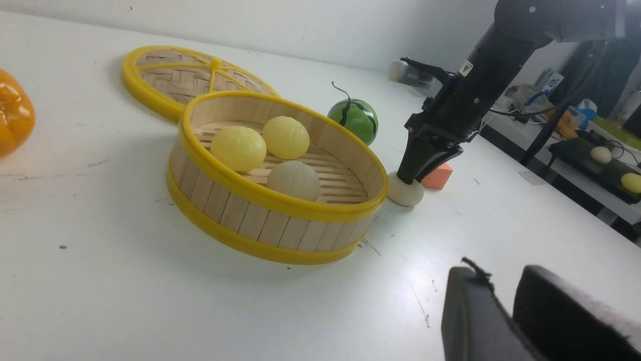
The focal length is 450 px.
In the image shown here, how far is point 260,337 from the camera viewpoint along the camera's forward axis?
33.7 centimetres

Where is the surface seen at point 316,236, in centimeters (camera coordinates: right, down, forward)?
(-0.6, 4.5, 40.7)

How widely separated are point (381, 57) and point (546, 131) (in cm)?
43.4

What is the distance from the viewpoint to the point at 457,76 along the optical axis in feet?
1.659

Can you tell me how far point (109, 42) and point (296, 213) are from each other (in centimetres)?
46.1

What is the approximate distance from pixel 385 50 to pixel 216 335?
962 mm

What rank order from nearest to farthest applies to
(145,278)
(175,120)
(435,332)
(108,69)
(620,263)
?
(145,278) → (435,332) → (175,120) → (108,69) → (620,263)

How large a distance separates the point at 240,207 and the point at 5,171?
0.193m

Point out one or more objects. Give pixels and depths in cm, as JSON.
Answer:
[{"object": "basket", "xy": [280, 200], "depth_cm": 37.9}]

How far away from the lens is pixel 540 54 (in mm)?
1776

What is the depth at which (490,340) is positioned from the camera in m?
0.085

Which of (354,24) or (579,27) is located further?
(354,24)

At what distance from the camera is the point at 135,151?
465 mm

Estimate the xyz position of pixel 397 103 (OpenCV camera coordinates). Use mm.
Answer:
(164, -183, 997)

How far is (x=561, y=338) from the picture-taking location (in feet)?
0.305

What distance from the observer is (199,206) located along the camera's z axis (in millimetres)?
404

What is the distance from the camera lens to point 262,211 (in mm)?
384

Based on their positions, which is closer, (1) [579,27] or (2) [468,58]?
(1) [579,27]
